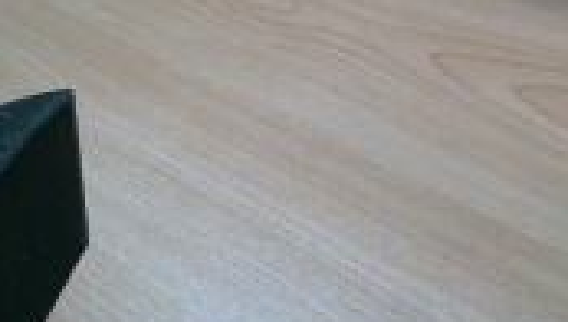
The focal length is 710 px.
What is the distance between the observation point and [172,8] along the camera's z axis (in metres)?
0.188

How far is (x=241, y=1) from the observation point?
0.188m

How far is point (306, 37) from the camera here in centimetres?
17.4

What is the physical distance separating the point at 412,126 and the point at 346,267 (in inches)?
1.47

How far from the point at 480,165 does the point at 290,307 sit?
4.7 cm

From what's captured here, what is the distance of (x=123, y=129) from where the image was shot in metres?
0.158

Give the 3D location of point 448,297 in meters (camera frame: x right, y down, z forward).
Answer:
(0.028, 0.023, 0.122)

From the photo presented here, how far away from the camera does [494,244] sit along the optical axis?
12.8cm

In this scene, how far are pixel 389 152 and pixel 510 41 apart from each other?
46 millimetres

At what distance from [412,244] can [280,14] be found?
77 mm

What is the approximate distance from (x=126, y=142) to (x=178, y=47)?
33 millimetres

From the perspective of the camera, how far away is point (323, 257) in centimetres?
13.0

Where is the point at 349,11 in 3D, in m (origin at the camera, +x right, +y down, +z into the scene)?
(0.017, -0.039, 0.180)

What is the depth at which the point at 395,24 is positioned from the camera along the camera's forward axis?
0.174 m

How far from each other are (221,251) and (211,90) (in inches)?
1.77

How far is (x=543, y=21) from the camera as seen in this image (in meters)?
0.169

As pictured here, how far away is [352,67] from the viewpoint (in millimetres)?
165

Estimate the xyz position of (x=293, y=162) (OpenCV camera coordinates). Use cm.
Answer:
(0.2, 0.0, 14.6)
